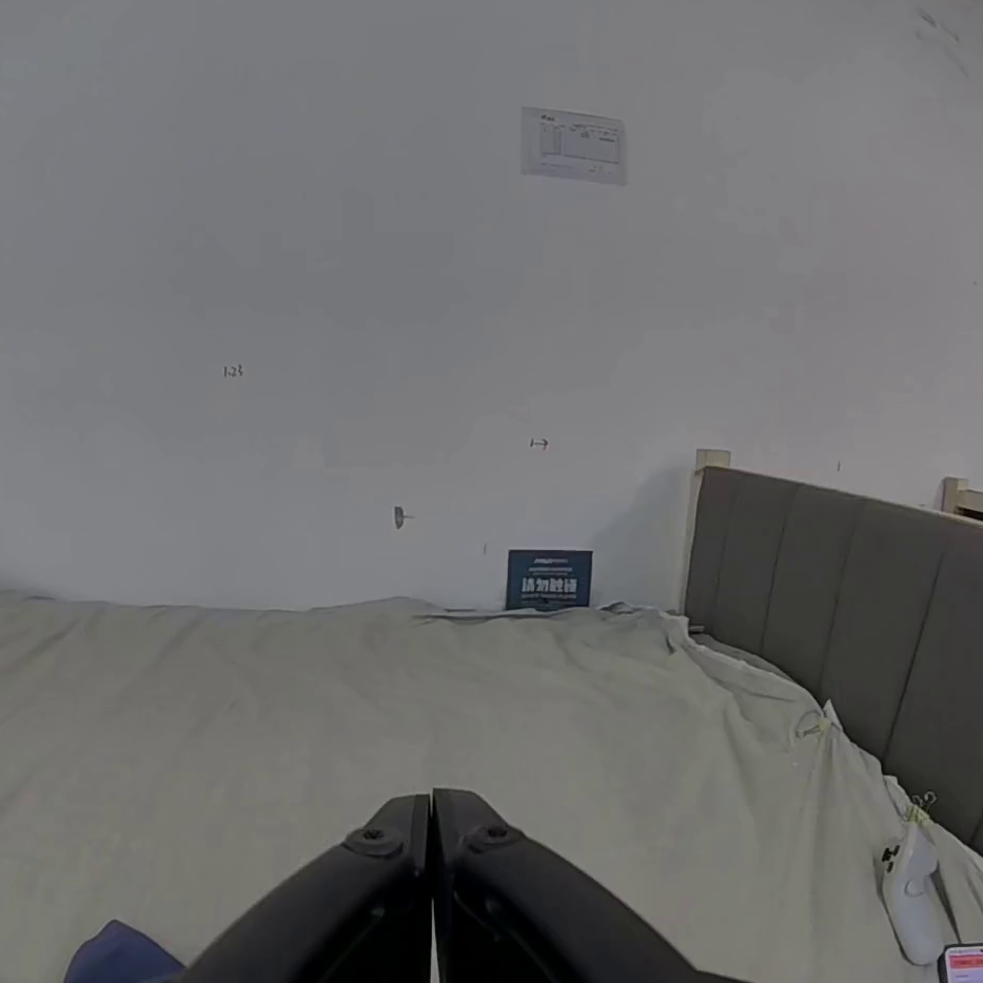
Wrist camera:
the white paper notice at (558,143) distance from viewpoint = 1.04 m
